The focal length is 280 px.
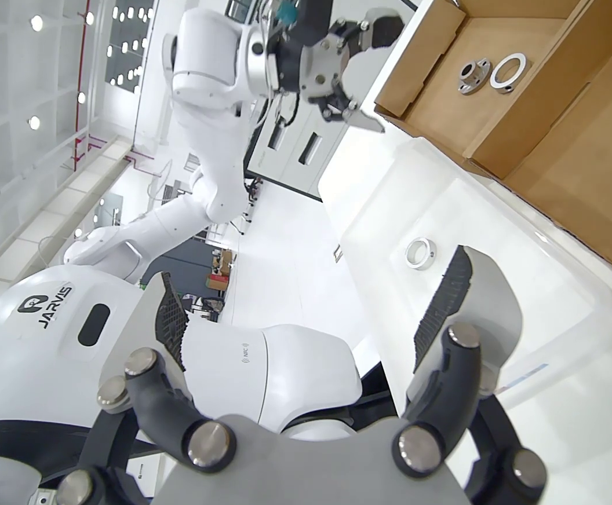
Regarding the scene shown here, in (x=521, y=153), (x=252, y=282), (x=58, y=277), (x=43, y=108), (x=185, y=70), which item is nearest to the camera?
(x=521, y=153)

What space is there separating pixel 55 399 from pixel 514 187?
58.8cm

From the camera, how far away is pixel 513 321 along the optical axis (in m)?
0.07

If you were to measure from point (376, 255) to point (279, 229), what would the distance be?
3.30 m

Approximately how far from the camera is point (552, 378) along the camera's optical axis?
232mm

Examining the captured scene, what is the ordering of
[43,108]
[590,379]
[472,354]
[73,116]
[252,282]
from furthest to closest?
[73,116], [43,108], [252,282], [590,379], [472,354]

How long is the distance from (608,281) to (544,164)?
14.4cm

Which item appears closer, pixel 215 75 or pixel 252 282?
pixel 215 75

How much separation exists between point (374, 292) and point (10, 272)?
6109 millimetres

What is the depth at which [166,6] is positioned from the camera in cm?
497.2

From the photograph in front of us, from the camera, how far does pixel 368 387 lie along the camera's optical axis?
2.960ft

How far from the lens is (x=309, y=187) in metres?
1.12

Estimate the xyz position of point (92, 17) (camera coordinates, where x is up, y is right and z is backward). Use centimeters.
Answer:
(416.6, -379.9, -472.7)

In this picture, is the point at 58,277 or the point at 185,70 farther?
the point at 58,277

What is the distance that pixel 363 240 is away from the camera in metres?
0.46

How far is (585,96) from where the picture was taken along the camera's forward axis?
0.26 meters

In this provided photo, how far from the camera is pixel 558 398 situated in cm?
22.3

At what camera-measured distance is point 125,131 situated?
234.97 inches

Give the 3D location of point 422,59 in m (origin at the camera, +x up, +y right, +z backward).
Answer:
(0.365, 0.215, -0.502)

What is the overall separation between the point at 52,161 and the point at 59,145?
0.34 metres

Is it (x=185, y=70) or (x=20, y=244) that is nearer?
(x=185, y=70)

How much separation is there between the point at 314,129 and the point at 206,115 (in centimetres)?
68.9

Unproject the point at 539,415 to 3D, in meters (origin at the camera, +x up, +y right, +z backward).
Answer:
(-0.151, 0.215, -0.233)
